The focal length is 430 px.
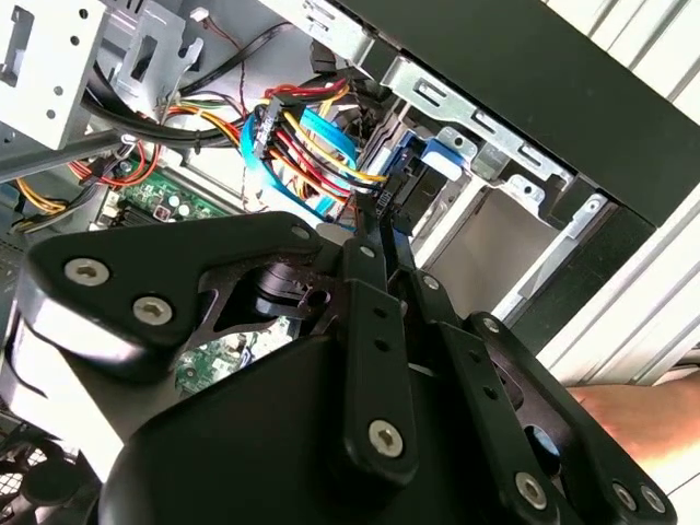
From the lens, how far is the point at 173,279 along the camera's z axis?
0.254ft

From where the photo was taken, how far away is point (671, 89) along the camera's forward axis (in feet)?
1.021

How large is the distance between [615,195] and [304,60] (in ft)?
0.739

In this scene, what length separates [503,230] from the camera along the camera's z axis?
265 mm

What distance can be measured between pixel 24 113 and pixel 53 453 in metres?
0.293

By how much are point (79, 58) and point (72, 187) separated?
0.713ft

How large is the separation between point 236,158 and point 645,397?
42.7 centimetres

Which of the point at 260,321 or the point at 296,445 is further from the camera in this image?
the point at 260,321

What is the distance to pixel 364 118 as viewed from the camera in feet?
0.954

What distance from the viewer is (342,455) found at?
0.198 feet

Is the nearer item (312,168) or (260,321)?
(260,321)

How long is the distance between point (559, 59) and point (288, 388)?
14.3 centimetres

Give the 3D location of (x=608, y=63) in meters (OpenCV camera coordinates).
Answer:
(0.089, -0.067, 0.147)

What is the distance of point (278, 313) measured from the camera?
0.111 metres

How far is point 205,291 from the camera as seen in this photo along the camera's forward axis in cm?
8.7

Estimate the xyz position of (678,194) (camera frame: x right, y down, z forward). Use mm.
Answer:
(126, -25, 163)

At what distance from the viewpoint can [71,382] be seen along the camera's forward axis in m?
0.066

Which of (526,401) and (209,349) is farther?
(209,349)

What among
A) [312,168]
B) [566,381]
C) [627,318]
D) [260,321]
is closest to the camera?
[260,321]

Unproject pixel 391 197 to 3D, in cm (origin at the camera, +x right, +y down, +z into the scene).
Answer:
(1.7, -2.5, 17.1)

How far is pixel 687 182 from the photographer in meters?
0.161

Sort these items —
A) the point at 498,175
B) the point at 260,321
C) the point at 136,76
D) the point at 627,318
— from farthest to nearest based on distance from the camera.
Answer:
the point at 627,318 → the point at 136,76 → the point at 498,175 → the point at 260,321

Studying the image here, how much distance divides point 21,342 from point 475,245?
0.270 metres
